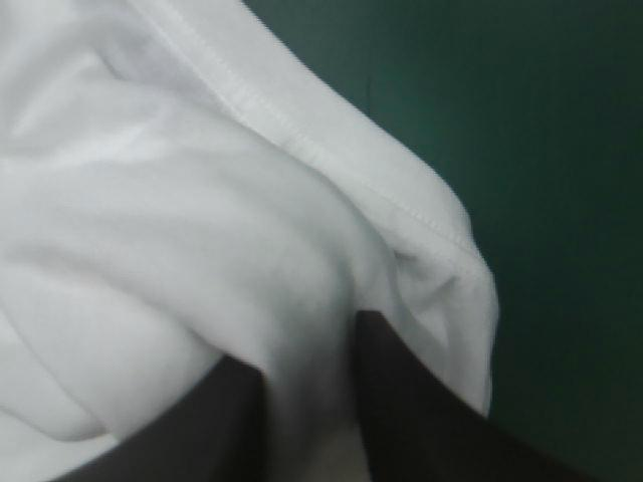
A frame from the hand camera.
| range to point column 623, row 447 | 0.190m |
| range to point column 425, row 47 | 0.165m |
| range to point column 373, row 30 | 0.164m |
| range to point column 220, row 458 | 0.063m |
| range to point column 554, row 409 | 0.187m |
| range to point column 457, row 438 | 0.068m |
